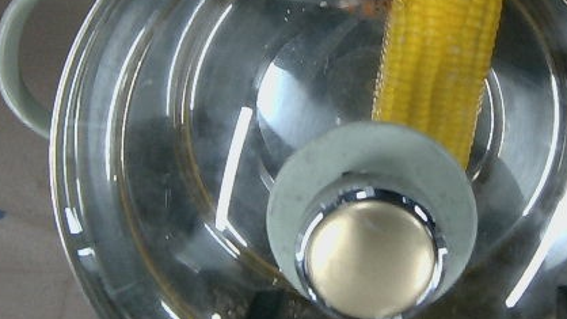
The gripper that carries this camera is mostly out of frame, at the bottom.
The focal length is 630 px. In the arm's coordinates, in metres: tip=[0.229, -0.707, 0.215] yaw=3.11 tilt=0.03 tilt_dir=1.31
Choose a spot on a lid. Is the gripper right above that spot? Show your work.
Lid: at (229, 48)
Going straight down, the gripper lands at: (415, 280)
Error right in the picture: about -0.082 m
Error up in the picture: about 0.058 m
Picture right, in the arm's axes = (cos(yaw), sin(yaw)) = (cos(3.11), sin(3.11)) = (-1.000, 0.032)
Picture up, in the arm's axes = (-sin(yaw), cos(yaw)) = (-0.032, -1.000)
Move = error right * picture right + error up * picture up = -0.082 * (-1.000, 0.032) + 0.058 * (-0.032, -1.000) = (0.080, -0.061) m
Target = tip + move = (0.229, -0.707) + (0.080, -0.061) = (0.309, -0.768) m
Distance to move = sqrt(0.080^2 + (-0.061)^2) = 0.101 m
Lined up (within 0.02 m)? 0.101 >= 0.02, so no
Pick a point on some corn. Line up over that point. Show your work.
Corn: at (444, 19)
Going straight down, the gripper lands at: (415, 280)
Error right in the picture: about 0.019 m
Error up in the picture: about 0.071 m
Picture right, in the arm's axes = (cos(yaw), sin(yaw)) = (cos(3.11), sin(3.11)) = (-1.000, 0.032)
Picture up, in the arm's axes = (-sin(yaw), cos(yaw)) = (-0.032, -1.000)
Move = error right * picture right + error up * picture up = 0.019 * (-1.000, 0.032) + 0.071 * (-0.032, -1.000) = (-0.021, -0.070) m
Target = tip + move = (0.229, -0.707) + (-0.021, -0.070) = (0.208, -0.777) m
Distance to move = sqrt((-0.021)^2 + (-0.070)^2) = 0.073 m
Lined up to begin with (within 0.02 m)? 0.073 >= 0.02, so no
